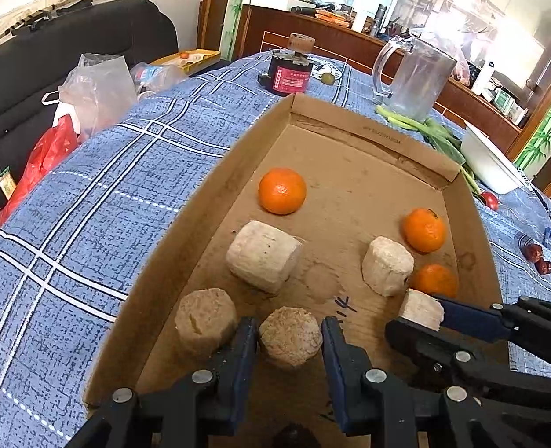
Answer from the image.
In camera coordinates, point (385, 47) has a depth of 31.3 cm.
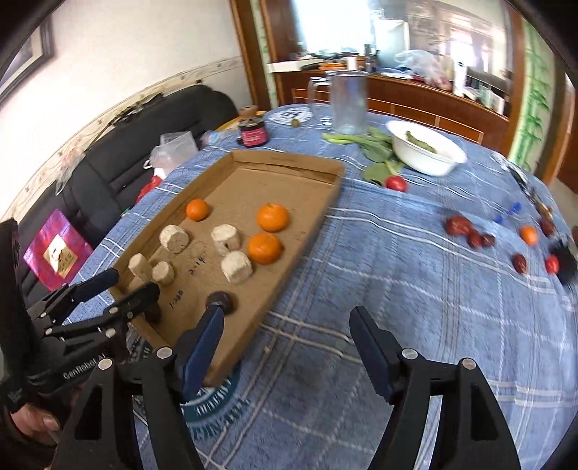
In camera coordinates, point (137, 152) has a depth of 85.3 cm.
